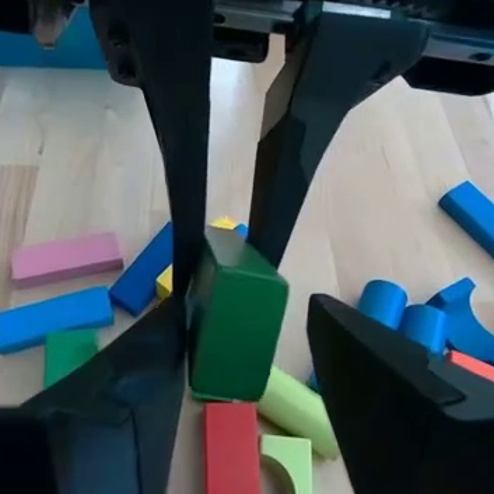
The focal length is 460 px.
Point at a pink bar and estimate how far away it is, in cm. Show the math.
Position in the image: (66, 256)
Endpoints: (11, 269), (121, 248)
Apparent span = sqrt((121 - 11)^2 + (269 - 248)^2) = 112 px
True span ≈ 7.7 cm
Depth = focal length * true span / apparent span = 460 * 7.7 / 112 = 31.6 cm
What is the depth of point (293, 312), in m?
0.324
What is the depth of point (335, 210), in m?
0.374
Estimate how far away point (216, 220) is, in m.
0.340
